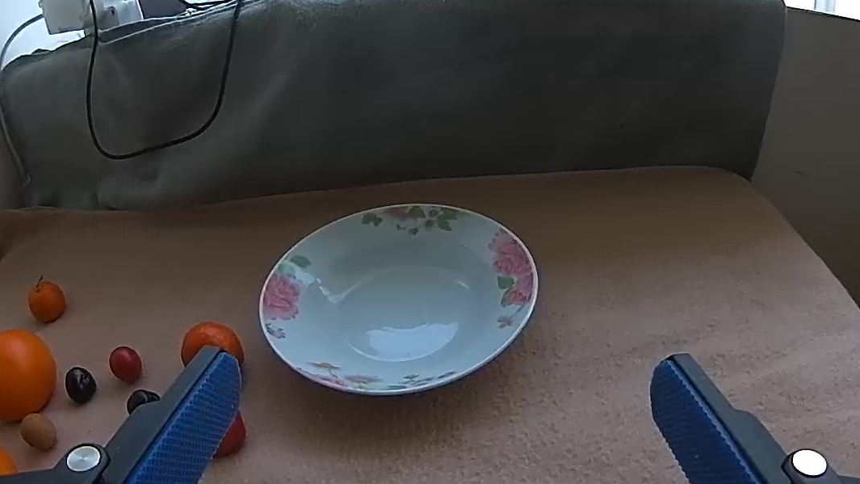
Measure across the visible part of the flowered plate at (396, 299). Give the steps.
Real size ≈ 17.5 cm
Edge pixels: (265, 334), (534, 263)
Size in pixels = √((534 - 265)² + (334 - 263)²) = 278 px
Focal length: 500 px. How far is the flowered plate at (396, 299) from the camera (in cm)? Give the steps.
Distance from the camera = focal length × real size / size in pixels = 500 × 17.5 / 278 = 31.5 cm
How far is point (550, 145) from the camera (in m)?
0.433
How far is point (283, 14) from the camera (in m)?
0.370
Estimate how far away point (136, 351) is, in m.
0.290
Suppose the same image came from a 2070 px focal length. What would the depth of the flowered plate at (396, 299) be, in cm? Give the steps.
Distance from the camera = focal length × real size / size in pixels = 2070 × 17.5 / 278 = 130.3 cm
